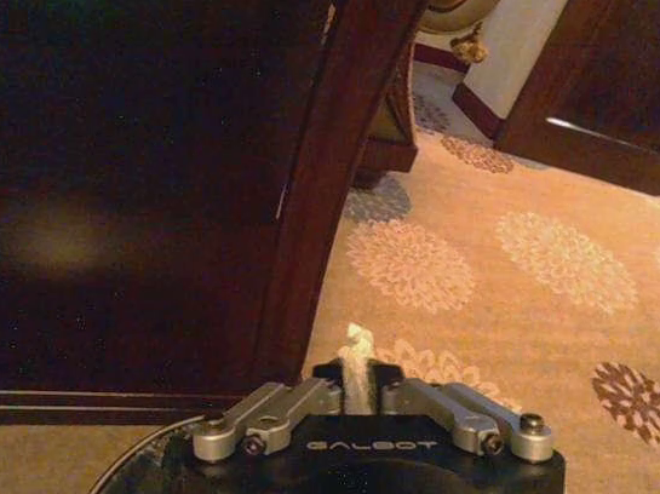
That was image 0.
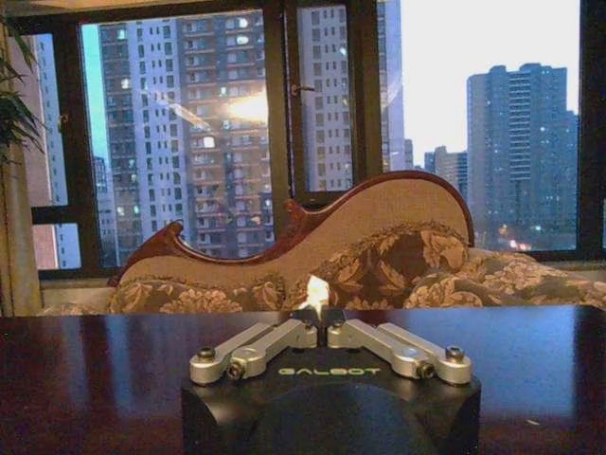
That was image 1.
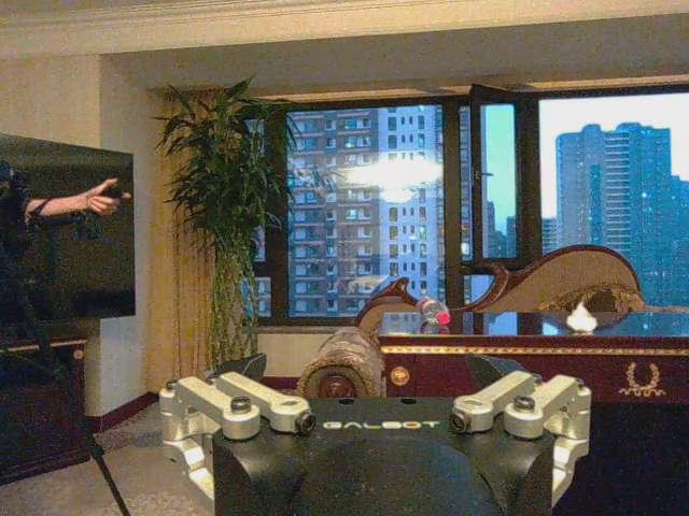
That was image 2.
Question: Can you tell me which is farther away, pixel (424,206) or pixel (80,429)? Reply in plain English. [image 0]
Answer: Pixel (424,206) is more distant.

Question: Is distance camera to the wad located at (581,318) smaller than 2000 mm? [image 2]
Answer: Yep.

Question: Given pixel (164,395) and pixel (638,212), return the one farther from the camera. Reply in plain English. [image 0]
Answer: That would be pixel (638,212).

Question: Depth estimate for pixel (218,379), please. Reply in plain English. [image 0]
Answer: Approximately 669 mm.

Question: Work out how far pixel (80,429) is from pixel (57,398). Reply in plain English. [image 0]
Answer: roughly 52 mm

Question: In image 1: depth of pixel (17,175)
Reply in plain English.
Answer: It's 2213 mm away.

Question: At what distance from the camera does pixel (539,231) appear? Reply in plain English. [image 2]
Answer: Its depth is about 3140 mm.

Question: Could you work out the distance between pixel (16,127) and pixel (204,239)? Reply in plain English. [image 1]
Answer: Roughly 1176 mm in a straight line.

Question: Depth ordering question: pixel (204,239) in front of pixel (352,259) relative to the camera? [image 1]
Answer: Nope.

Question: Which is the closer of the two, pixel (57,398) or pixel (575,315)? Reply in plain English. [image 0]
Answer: Pixel (57,398), it seems.

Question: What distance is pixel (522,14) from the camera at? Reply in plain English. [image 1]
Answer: Around 2235 mm.

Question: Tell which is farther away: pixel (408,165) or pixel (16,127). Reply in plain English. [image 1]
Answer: My answer is pixel (408,165).

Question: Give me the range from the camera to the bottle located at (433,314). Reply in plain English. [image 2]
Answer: 1139 mm or so.

